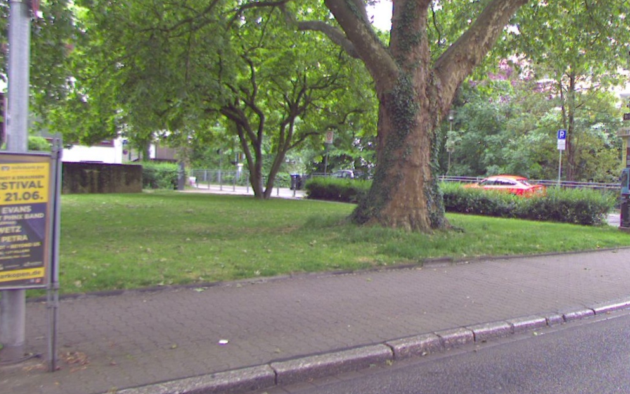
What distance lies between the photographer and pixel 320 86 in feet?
84.5

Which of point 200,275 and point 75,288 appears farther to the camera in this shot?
point 200,275

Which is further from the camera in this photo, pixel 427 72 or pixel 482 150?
pixel 482 150

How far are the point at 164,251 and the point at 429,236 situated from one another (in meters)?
4.70

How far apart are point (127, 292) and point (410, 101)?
6622mm

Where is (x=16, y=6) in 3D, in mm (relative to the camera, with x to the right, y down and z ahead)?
(-2140, -1332, 4848)

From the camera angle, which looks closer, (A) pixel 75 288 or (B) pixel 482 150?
(A) pixel 75 288

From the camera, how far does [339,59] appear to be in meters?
25.8

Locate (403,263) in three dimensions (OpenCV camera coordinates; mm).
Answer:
(1371, 979, 9570)

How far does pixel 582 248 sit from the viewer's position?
478 inches

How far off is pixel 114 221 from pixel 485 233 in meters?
7.97

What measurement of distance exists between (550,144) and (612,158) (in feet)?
10.7

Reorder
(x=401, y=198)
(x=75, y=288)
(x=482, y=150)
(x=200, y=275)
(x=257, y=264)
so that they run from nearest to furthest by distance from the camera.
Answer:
(x=75, y=288) < (x=200, y=275) < (x=257, y=264) < (x=401, y=198) < (x=482, y=150)

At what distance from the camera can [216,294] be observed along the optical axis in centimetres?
741

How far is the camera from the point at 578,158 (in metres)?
32.0

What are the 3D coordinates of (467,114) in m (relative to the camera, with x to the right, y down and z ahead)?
(8.68, -4.51, 34.93)

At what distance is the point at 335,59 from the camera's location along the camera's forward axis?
25671 mm

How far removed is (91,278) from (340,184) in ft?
71.3

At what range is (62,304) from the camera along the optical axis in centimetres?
674

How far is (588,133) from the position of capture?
3008cm

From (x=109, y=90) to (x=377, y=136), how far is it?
13.1 m

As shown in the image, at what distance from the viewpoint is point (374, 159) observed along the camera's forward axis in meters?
12.4

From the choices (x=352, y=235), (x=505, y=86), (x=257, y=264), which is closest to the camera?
(x=257, y=264)
